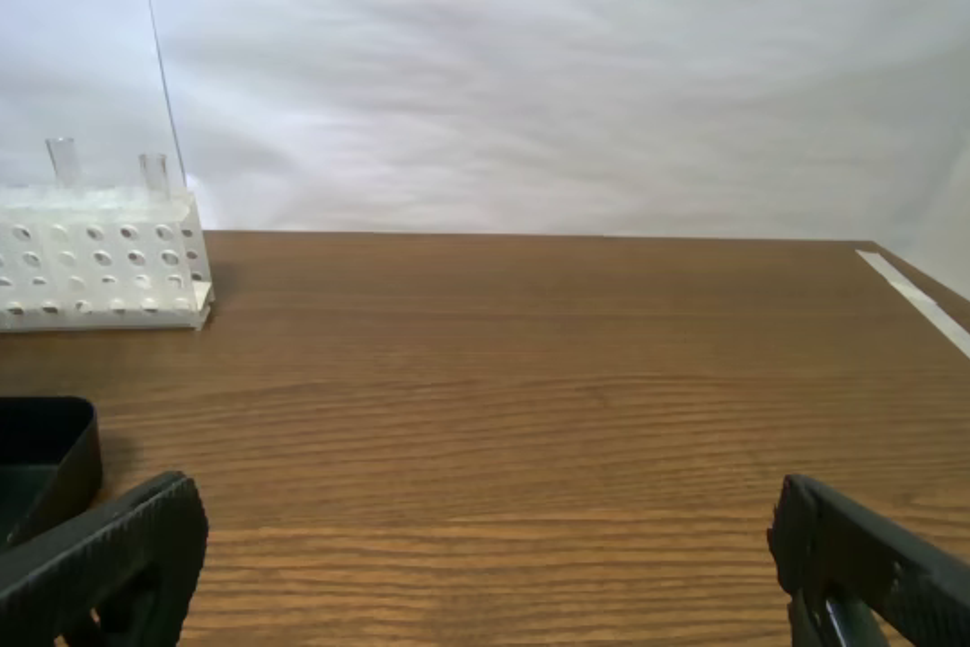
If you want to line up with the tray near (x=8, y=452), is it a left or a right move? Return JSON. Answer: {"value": "left"}
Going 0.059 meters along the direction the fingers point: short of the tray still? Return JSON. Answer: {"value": true}
